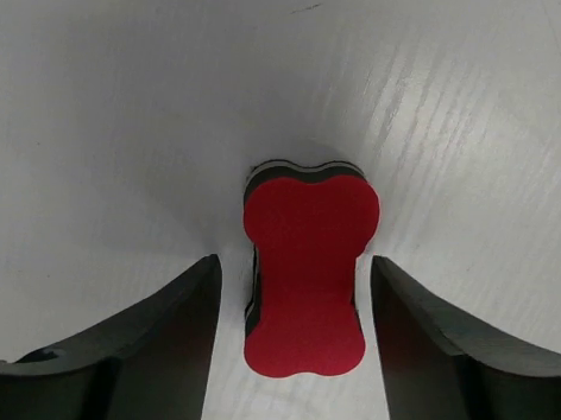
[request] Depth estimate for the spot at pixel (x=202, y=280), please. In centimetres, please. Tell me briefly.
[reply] The spot at pixel (x=202, y=280) sits 12.5 cm from the camera.
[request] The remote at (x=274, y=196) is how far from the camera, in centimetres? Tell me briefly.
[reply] There isn't a remote in this view.
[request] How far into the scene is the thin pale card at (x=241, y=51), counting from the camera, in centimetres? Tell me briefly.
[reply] No thin pale card in view, so I can't say.
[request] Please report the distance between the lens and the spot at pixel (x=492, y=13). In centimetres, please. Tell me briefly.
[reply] The z-distance from the camera to the spot at pixel (x=492, y=13) is 13.1 cm.
